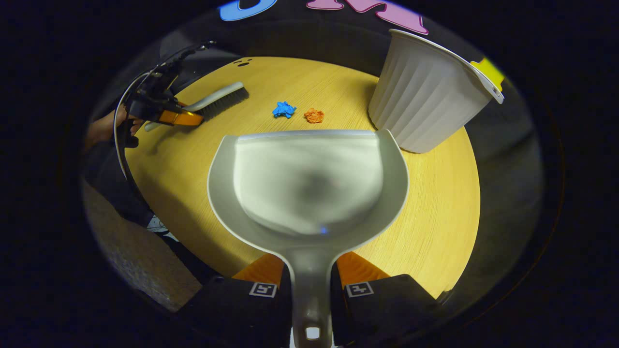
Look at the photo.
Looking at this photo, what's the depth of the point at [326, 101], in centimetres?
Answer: Roughly 32.5 cm from the viewpoint.
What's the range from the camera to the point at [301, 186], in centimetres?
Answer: Approximately 17.1 cm.
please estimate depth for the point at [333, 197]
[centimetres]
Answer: Around 16.5 cm.
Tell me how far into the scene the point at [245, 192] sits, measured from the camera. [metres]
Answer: The camera is 0.168 m from the point at [245, 192].
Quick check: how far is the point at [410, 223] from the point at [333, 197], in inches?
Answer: Estimated: 6.3 in.
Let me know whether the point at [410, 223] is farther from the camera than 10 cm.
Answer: Yes
